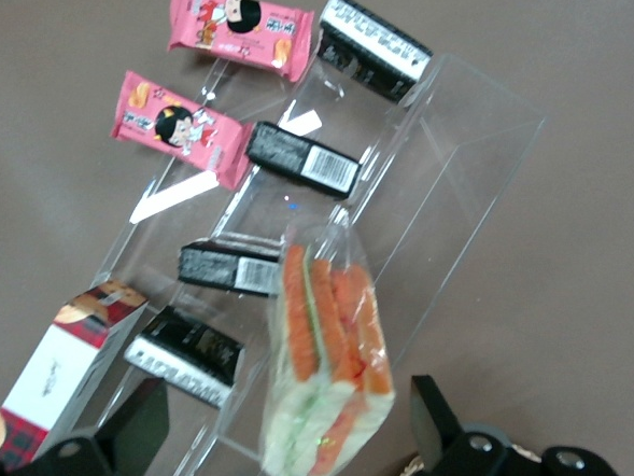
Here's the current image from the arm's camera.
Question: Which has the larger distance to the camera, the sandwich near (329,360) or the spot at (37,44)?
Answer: spot at (37,44)

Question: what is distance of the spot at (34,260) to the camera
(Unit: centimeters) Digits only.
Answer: 41.2

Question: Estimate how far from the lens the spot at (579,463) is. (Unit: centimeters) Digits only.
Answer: 8.6

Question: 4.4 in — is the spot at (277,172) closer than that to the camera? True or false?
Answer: False

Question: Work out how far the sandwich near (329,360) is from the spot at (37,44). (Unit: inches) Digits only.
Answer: 16.8

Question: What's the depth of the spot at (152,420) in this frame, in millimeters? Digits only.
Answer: 127

